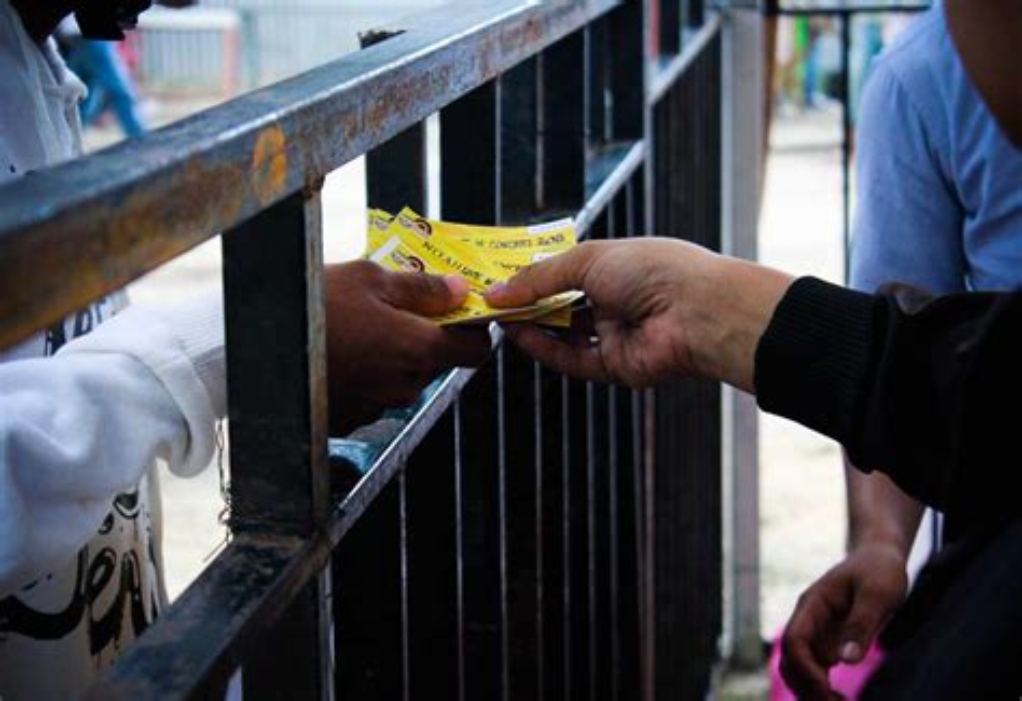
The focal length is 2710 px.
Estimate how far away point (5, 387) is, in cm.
150.0
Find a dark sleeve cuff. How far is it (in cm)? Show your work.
Pixel: (816, 356)
Edges: (805, 423), (829, 283)
Apparent size = √((829 − 805)² + (423 − 283)²) = 142 px
Physical size ≈ 9.0 cm
Distance from the camera = focal length × physical size / apparent size = 2710 × 9.0 / 142 = 171.8 cm
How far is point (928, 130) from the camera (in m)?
2.29
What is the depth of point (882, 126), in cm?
232.6
